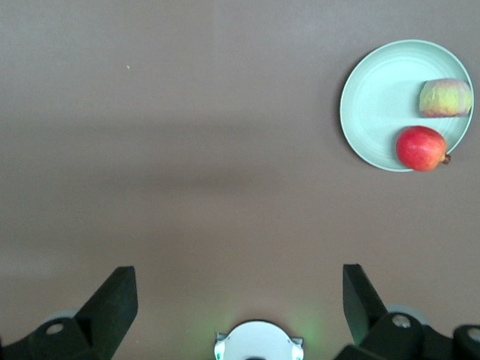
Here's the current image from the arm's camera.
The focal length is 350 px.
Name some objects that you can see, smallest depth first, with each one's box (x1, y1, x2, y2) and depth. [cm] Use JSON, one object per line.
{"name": "red pomegranate", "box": [396, 126, 450, 171], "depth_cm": 57.1}
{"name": "light green plate", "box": [341, 40, 474, 172], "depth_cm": 61.3}

